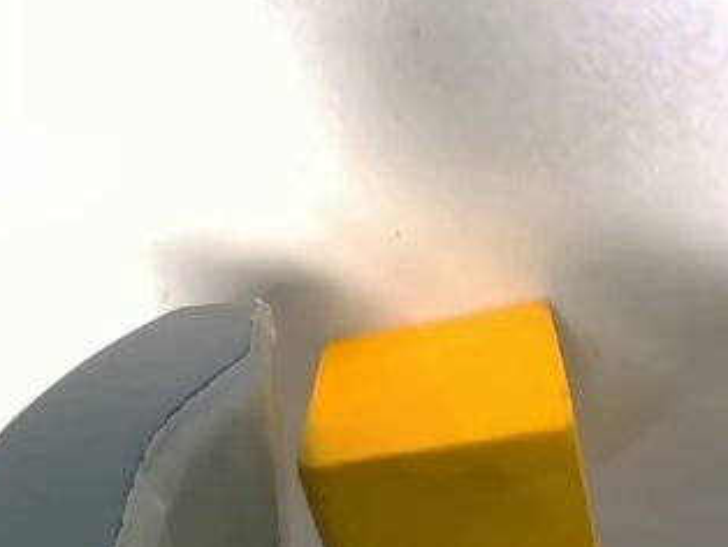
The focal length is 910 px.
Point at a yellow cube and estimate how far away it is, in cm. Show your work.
Pixel: (441, 464)
Endpoints: (313, 515), (580, 467)
Size in the image = √((580 - 313)² + (515 - 467)²) = 271 px
Actual size ≈ 3.7 cm
Depth = focal length × actual size / size in the image = 910 × 3.7 / 271 = 12.4 cm
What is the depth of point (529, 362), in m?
0.137
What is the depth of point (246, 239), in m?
0.159
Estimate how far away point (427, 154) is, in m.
0.146
